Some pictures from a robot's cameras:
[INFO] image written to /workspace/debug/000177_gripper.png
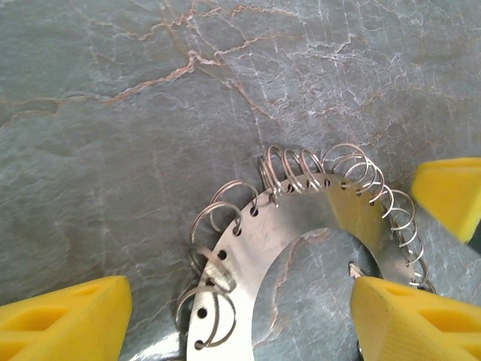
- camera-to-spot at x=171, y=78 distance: 11.6 centimeters
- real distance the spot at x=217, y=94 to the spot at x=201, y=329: 9.4 centimeters
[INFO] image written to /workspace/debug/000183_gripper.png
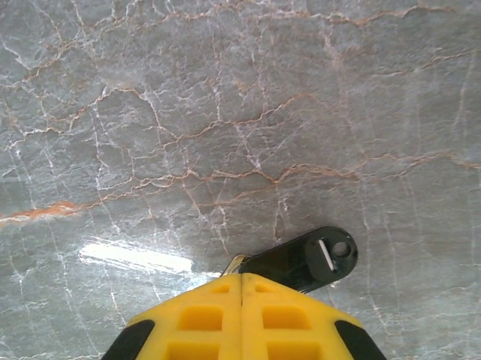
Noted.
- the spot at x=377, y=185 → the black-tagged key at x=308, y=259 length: 3.8 centimeters
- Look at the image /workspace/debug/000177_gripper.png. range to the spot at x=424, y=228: 20.3 centimeters
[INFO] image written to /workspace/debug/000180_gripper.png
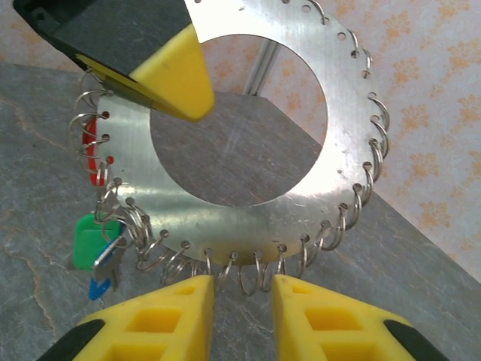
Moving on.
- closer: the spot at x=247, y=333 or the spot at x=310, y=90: The spot at x=247, y=333
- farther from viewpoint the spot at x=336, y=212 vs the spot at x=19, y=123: The spot at x=19, y=123
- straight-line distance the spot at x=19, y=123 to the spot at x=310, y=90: 61.2 centimeters
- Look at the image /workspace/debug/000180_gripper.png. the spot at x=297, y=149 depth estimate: 64.2 centimeters
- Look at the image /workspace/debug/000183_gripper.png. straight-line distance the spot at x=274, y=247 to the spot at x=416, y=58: 8.6 centimeters
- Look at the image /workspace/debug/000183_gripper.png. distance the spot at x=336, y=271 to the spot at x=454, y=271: 4.6 centimeters
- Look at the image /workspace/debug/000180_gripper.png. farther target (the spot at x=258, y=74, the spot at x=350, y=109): The spot at x=258, y=74
